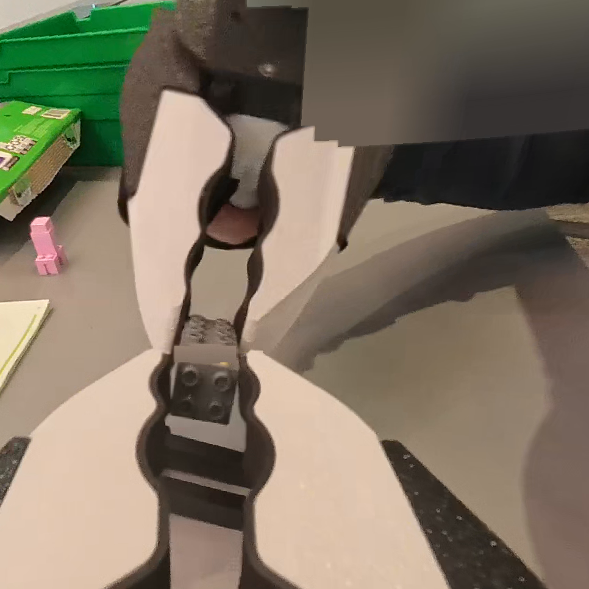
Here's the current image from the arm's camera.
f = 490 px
please estimate depth for the spot at pixel (257, 32)
(a) 7.4 in (b) 13.7 in (c) 25.2 in
-> a
please estimate depth for the spot at pixel (111, 12)
(a) 2.6 in (b) 27.0 in (c) 12.3 in (d) 5.6 in
-> b
please estimate depth for the spot at pixel (226, 175)
(a) 30.5 in (b) 14.7 in (c) 63.3 in (d) 7.1 in
-> d
please estimate depth for the spot at pixel (36, 244)
(a) 14.7 in (b) 2.9 in (c) 5.0 in (d) 8.5 in
-> a
please estimate depth for the spot at pixel (60, 382)
(a) 5.4 in (b) 10.7 in (c) 21.1 in (d) 2.7 in
-> b
please estimate depth for the spot at pixel (135, 384)
(a) 12.4 in (b) 8.6 in (c) 4.1 in (d) 5.9 in
-> c
Tell me the distance between the camera and the spot at pixel (491, 431).
(a) 3.8 in (b) 6.2 in (c) 9.9 in
-> c
